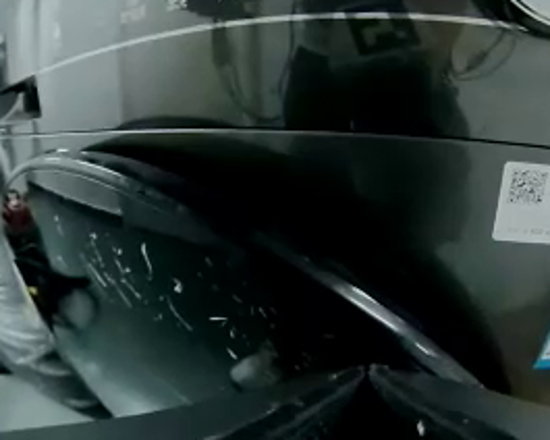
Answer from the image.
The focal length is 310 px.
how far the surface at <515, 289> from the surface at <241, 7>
About 16.5 centimetres
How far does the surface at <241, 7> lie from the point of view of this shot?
About 11.1 centimetres
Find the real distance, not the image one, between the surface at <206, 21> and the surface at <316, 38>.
About 4.8 centimetres
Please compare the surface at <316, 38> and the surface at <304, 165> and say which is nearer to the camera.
The surface at <316, 38>
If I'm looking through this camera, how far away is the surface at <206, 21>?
About 11.9 centimetres
